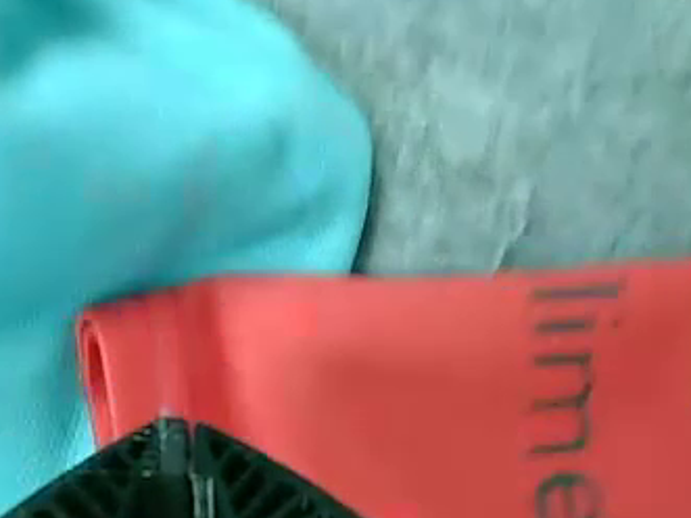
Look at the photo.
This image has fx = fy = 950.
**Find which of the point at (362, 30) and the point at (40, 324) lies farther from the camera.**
point at (362, 30)

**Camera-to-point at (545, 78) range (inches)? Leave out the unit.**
7.6

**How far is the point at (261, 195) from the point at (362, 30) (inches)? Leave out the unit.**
1.7

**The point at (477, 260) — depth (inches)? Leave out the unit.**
7.3

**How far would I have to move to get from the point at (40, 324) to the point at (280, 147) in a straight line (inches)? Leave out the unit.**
2.1

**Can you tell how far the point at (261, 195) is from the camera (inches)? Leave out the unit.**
6.8

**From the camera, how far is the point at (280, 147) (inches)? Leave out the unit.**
6.8

